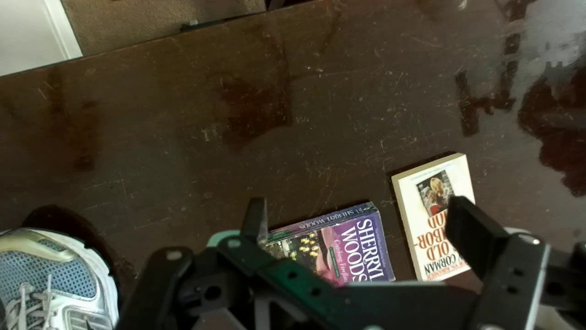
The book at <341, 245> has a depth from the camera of 17.7 in.
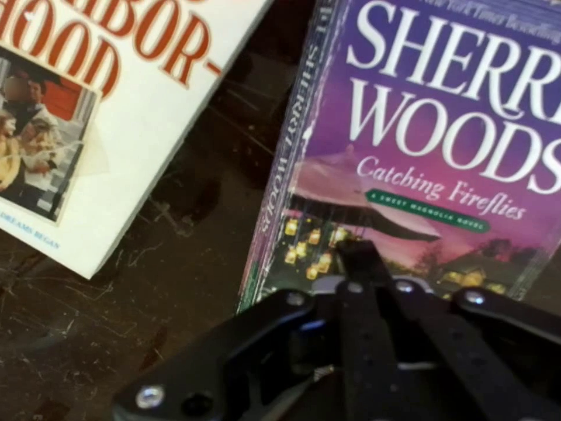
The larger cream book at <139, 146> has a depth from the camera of 6.3 in.
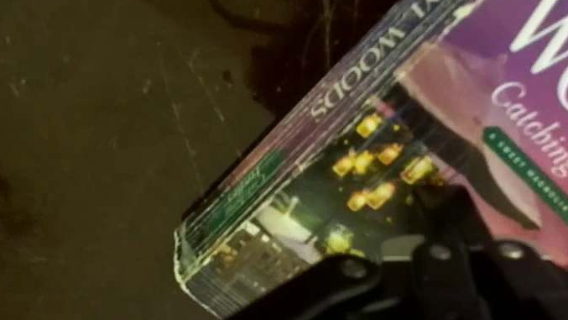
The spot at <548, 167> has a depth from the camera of 6.1 in.
